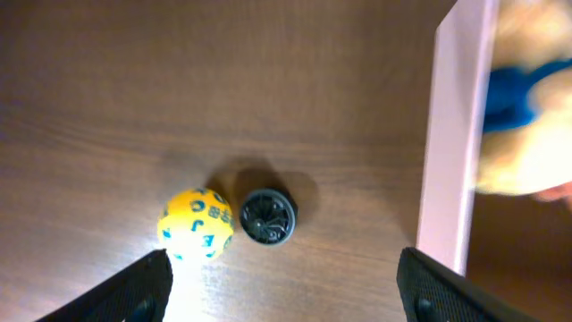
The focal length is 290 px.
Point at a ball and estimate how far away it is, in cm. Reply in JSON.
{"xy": [195, 226], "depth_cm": 23.5}
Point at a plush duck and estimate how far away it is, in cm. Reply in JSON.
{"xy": [525, 160], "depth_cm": 16.1}
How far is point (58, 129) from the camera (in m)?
0.343
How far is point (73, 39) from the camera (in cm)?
31.9
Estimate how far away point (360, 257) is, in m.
0.260
